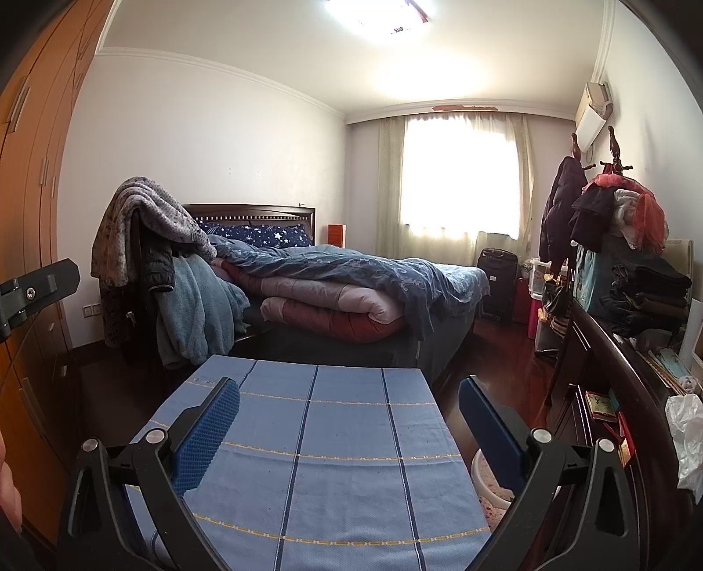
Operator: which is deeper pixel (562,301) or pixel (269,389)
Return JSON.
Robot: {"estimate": "pixel (562,301)"}
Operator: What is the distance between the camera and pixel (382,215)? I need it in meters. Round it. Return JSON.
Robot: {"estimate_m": 3.5}
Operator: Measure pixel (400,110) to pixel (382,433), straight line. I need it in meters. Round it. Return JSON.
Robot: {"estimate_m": 3.8}
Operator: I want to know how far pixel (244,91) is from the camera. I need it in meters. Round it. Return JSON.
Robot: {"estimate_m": 2.0}
